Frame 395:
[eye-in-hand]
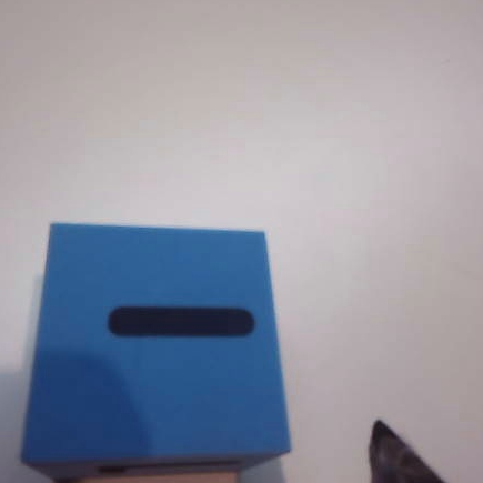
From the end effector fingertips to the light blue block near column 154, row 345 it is two centimetres.
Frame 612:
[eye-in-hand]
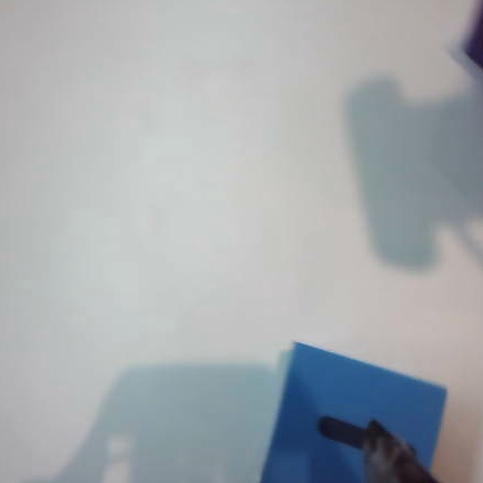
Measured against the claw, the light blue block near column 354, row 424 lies right.
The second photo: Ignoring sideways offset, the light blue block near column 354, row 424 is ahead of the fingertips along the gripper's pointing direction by five centimetres.
